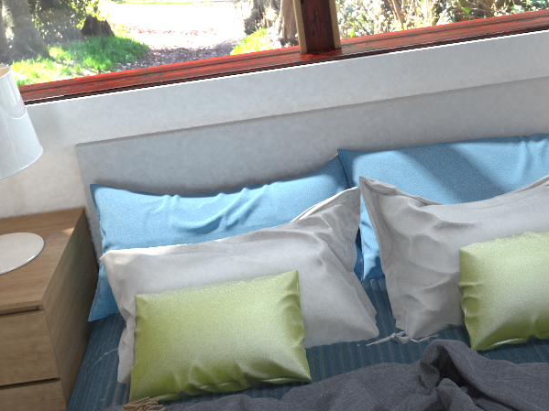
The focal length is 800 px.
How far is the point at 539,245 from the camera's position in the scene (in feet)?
7.20

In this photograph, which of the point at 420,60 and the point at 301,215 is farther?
the point at 420,60

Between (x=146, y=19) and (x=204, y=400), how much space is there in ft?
4.31

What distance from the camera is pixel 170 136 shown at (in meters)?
2.75

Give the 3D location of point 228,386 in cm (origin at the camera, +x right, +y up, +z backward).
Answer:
(-12, -45, -215)

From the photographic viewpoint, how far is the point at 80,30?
2763 mm

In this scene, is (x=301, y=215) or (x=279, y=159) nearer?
(x=301, y=215)

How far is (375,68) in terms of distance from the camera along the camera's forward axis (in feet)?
8.88

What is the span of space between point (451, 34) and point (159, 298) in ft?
4.42

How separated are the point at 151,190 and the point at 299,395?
1082 mm

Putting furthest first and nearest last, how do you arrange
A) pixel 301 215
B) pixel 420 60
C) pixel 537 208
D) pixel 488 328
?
pixel 420 60, pixel 301 215, pixel 537 208, pixel 488 328

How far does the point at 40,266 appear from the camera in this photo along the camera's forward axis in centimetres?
250

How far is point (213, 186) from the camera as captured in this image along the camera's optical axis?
283 centimetres

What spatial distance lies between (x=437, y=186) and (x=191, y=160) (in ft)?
2.76

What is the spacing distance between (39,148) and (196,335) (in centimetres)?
80

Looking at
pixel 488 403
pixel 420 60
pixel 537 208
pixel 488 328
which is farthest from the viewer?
pixel 420 60

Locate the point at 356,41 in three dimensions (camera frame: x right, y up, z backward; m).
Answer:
(0.30, 0.58, -2.81)

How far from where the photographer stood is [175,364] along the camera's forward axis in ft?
7.02

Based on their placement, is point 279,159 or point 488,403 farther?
point 279,159

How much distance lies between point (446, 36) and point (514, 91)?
0.30 m

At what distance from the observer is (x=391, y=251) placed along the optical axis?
2.41 metres

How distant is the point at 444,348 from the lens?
1.90m

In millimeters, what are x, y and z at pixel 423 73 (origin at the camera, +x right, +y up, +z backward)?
(516, 452, -2722)
